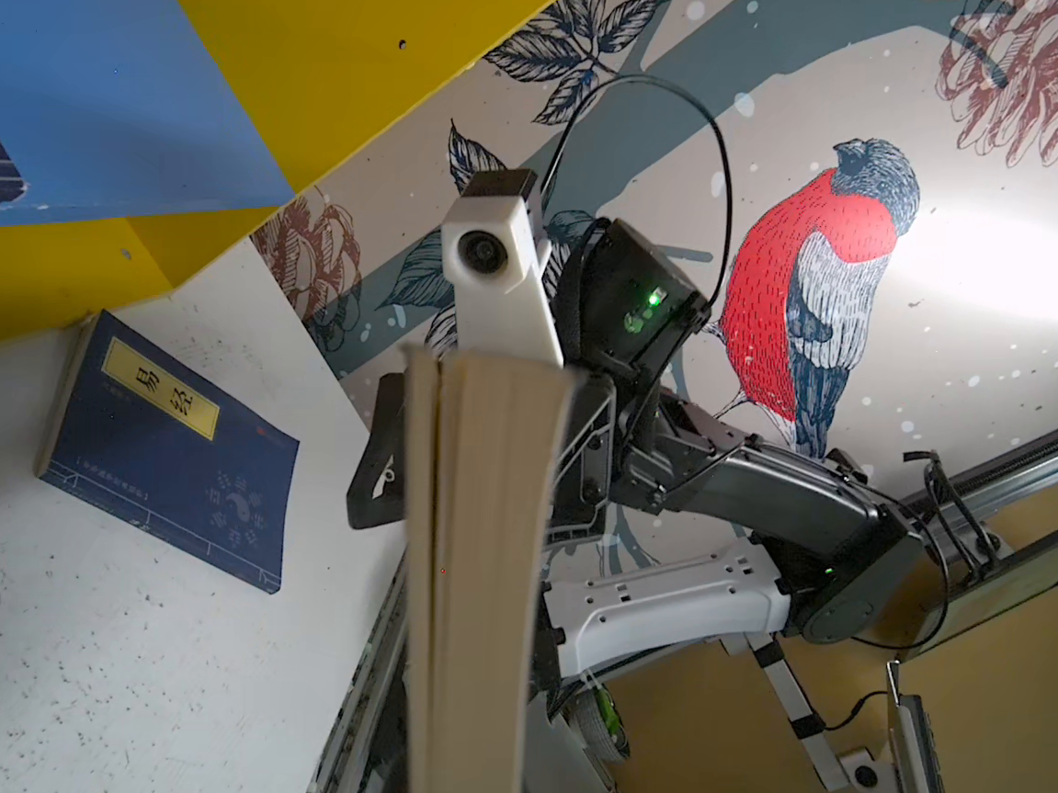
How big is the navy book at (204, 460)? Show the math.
True size ~ 18.5 cm
Edge pixels: (62, 389), (287, 502)
Apparent size = sqrt((287 - 62)**2 + (502 - 389)**2) = 252 px
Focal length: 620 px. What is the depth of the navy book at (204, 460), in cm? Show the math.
Depth = focal length * true size / apparent size = 620 * 18.5 / 252 = 45.5 cm
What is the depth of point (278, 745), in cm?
40.9
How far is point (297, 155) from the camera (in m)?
0.48
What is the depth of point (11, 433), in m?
0.34
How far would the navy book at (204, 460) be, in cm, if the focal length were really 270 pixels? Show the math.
Depth = focal length * true size / apparent size = 270 * 18.5 / 252 = 19.8 cm
